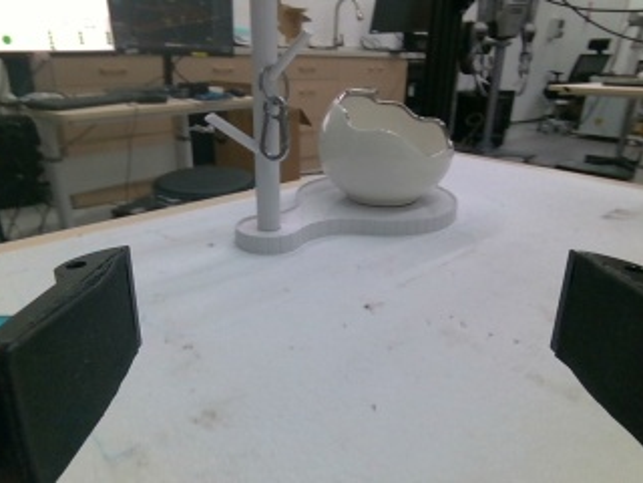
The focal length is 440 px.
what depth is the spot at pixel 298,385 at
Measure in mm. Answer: Approximately 213 mm.
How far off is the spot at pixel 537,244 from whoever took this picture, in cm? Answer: 38.9 cm.
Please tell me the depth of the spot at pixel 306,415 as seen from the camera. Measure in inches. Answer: About 7.7 in from the camera.
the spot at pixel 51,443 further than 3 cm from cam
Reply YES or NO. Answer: YES.
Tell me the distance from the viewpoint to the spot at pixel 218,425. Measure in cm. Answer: Roughly 18.6 cm from the viewpoint.
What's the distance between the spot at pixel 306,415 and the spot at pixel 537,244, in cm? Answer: About 28.5 cm, straight-line.
